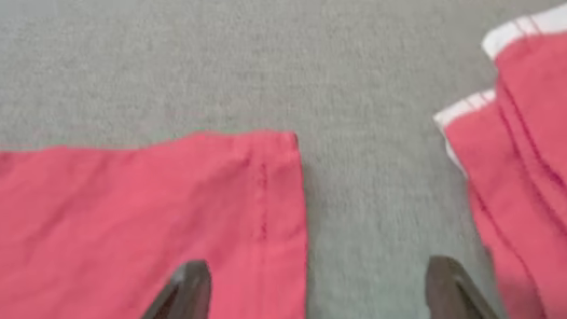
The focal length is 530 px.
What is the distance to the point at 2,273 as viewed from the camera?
16.0cm

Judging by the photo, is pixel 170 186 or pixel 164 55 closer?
pixel 170 186

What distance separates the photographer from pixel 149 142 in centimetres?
19.4

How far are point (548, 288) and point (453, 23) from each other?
0.151 meters

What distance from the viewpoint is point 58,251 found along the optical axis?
0.537 feet

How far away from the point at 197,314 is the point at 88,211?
92 mm

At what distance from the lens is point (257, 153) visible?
181 millimetres

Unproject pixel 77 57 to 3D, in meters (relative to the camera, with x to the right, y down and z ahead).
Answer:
(-0.087, -0.042, 0.234)

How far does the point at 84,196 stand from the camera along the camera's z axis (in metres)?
0.176

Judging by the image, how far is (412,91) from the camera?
0.204 meters

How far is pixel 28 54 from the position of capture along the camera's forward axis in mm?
240

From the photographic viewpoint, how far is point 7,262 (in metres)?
0.162

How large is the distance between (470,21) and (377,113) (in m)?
0.077

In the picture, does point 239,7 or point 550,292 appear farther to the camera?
point 239,7

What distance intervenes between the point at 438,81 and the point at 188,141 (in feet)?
0.320

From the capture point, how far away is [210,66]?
223 mm

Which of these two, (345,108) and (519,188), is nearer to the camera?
(519,188)

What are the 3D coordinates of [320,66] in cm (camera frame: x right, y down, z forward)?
(1.5, -3.7, 21.8)

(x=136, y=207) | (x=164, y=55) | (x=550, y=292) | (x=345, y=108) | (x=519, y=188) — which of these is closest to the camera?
(x=550, y=292)

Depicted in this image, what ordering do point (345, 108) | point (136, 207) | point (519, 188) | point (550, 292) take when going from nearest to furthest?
point (550, 292) → point (519, 188) → point (136, 207) → point (345, 108)

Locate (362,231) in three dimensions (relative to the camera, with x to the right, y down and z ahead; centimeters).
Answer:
(2.4, 2.2, 16.2)
